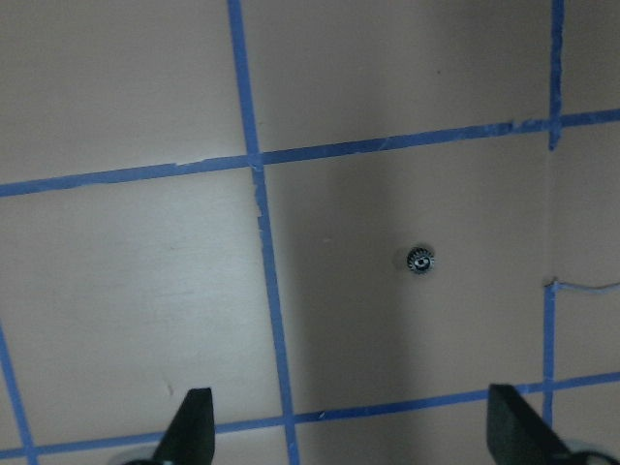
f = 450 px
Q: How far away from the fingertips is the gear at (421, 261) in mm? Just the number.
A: 243
